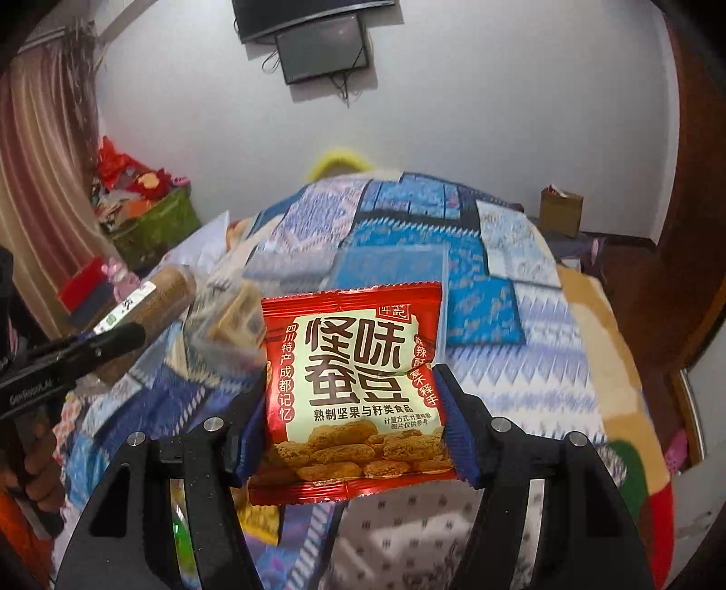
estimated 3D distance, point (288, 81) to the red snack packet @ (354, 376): 1357 mm.
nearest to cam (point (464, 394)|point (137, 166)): Point (464, 394).
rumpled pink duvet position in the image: Not in frame.
